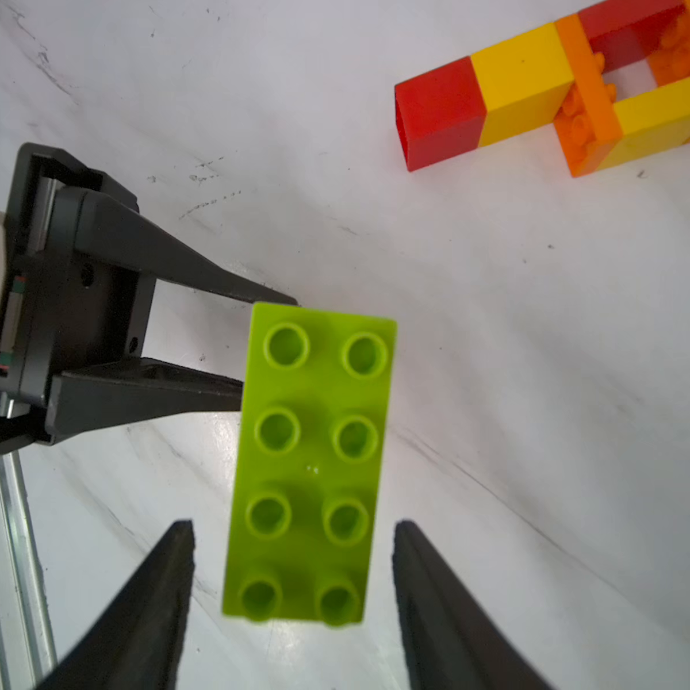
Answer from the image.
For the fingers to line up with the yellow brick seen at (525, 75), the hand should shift 0.111 m right.
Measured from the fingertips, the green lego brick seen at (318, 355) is 0.050 m away.
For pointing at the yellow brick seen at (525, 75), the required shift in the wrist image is up.
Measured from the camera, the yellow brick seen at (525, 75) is 0.186 m away.
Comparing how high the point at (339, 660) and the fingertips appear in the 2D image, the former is lower.
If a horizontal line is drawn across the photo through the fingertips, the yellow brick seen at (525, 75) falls above it.
